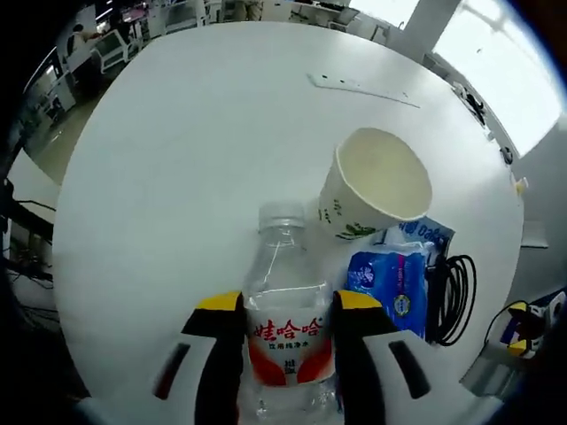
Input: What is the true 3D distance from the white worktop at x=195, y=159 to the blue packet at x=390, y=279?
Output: Just about 21.6 centimetres.
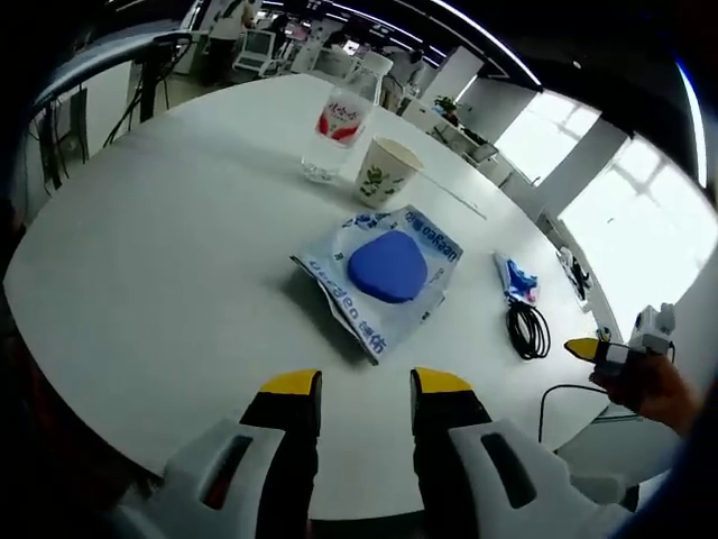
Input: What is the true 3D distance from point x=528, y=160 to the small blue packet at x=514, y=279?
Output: Just about 386.5 centimetres.
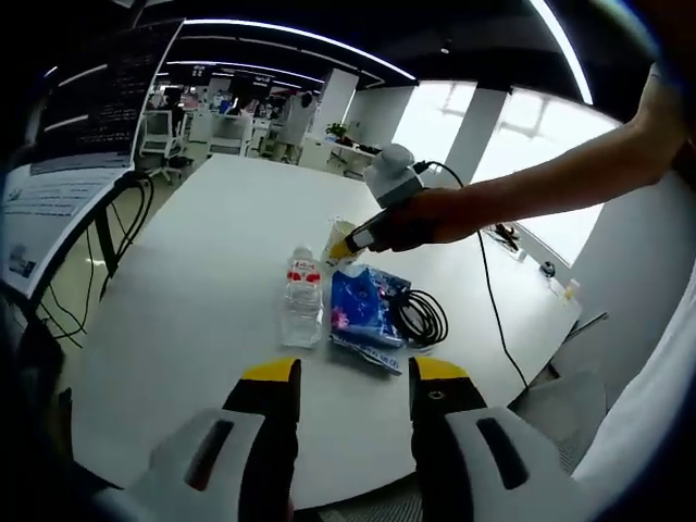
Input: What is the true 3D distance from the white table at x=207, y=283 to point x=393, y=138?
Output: Just about 509.4 centimetres.
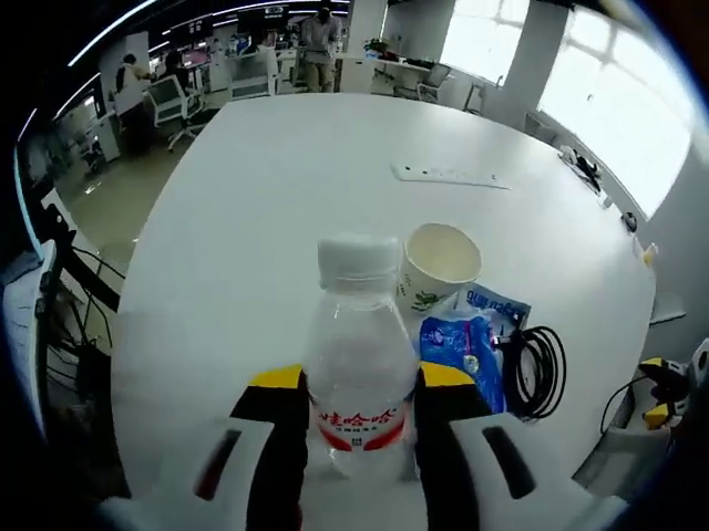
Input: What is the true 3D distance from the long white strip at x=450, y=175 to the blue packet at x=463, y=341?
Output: Just about 35.1 centimetres.
